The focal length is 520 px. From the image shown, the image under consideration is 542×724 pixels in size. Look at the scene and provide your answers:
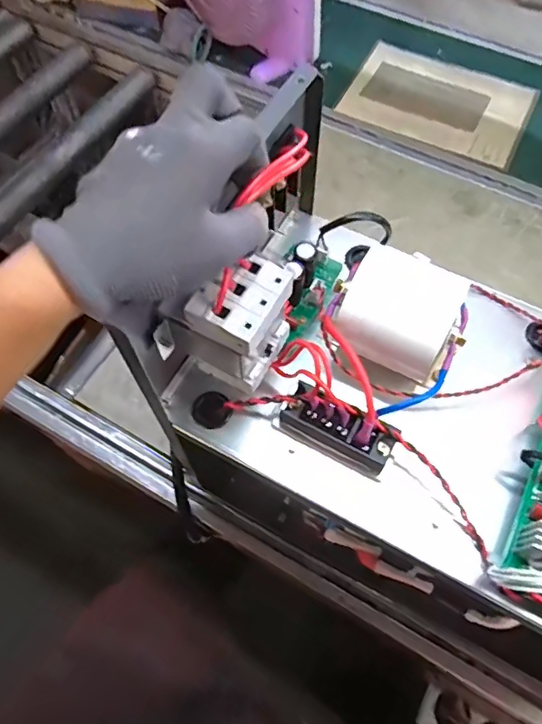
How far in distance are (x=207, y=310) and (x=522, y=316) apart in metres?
0.274

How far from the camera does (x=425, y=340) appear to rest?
1.129 ft

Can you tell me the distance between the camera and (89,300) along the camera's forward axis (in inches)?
9.51

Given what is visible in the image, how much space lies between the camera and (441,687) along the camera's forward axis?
55.6 cm

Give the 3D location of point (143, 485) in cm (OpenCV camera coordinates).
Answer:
(-14.9, 14.4, 60.8)

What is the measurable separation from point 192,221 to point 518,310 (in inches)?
11.72

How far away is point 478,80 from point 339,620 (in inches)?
43.36

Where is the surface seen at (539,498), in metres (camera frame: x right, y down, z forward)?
(0.173, 0.088, 0.336)

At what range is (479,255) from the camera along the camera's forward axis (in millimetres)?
760

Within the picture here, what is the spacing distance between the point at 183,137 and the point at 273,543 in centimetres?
45.6

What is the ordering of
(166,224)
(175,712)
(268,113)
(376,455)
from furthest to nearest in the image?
(175,712) > (376,455) > (268,113) > (166,224)

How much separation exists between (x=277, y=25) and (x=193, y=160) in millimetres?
789

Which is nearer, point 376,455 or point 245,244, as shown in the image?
point 245,244

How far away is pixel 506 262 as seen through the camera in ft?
2.462

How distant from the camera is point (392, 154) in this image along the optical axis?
2.820 feet

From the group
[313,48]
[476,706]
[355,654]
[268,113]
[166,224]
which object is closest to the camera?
[166,224]

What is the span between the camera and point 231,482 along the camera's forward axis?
56.7 cm

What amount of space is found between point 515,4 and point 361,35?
1.258ft

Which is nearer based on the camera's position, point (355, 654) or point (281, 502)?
point (281, 502)

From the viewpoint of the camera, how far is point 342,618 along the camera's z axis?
1.111m

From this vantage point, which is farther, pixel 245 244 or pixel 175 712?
pixel 175 712

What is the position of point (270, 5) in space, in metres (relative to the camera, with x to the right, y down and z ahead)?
(-0.001, -0.581, 0.853)

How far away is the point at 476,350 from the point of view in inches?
17.46
